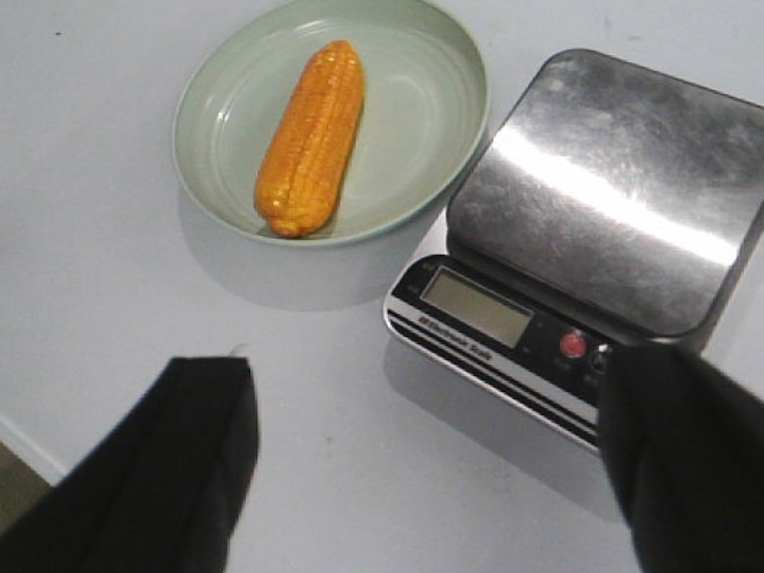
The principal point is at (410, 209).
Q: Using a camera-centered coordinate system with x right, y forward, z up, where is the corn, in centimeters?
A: (-6.0, 38.9, 2.0)
